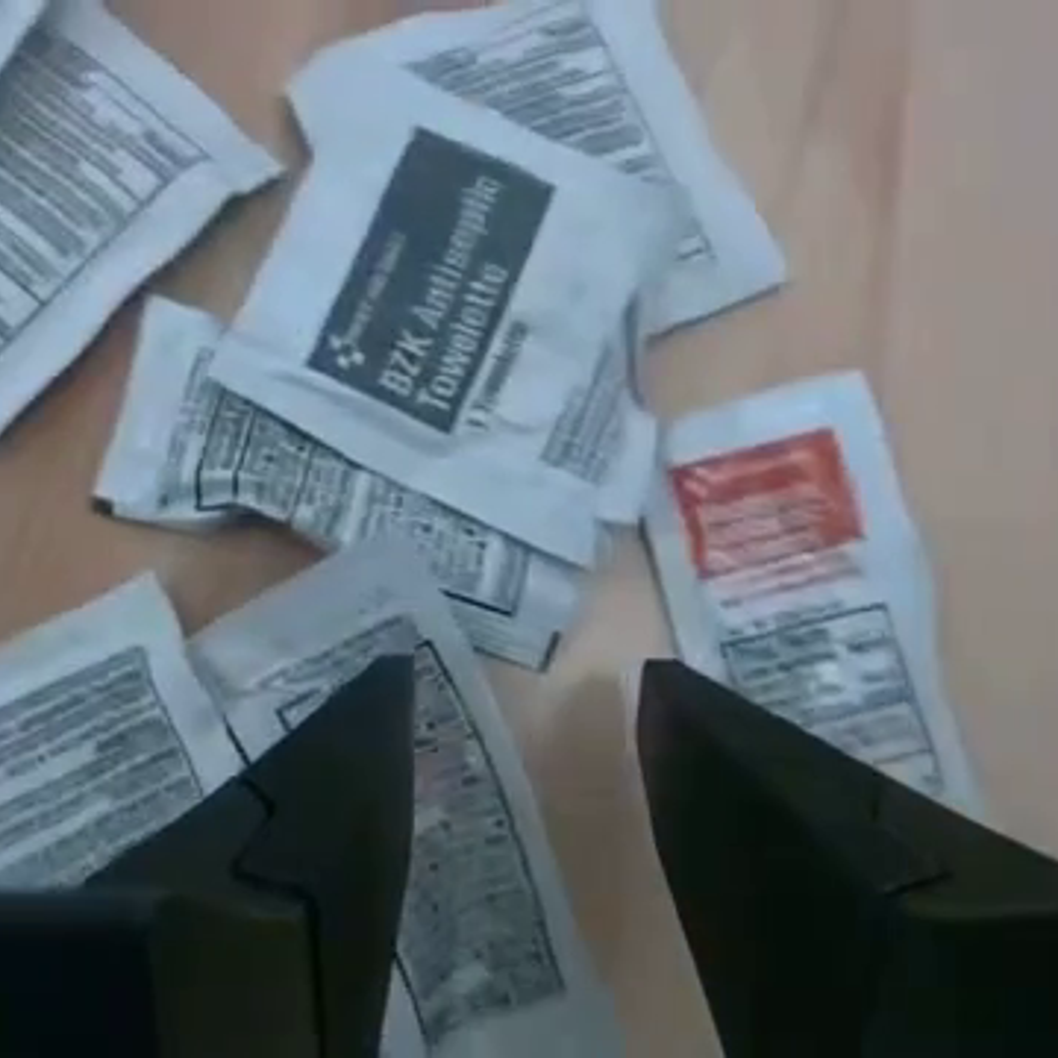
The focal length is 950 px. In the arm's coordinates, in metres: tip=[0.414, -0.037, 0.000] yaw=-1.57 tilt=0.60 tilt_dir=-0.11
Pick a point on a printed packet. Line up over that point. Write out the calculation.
Printed packet: pixel (445, 771)
Spot straight below the gripper: (518, 696)
Gap right in the image ≈ -0.009 m
Gap up in the image ≈ -0.009 m
Image right, in the arm's axes = (cos(yaw), sin(yaw)) = (cos(-1.57), sin(-1.57)) = (0.001, -1.000)
Image up, in the arm's axes = (-sin(yaw), cos(yaw)) = (1.000, 0.001)
Move = gap right × image right + gap up × image up = -0.009 × (0.001, -1.000) + (-0.009) × (1.000, 0.001) = (-0.009, 0.009) m
Target = tip + move = (0.414, -0.037) + (-0.009, 0.009) = (0.405, -0.028) m
Distance to move = √((-0.009)² + 0.009²) = 0.013 m
Lined up to begin with (within 0.02 m)? 0.013 < 0.02, so yes
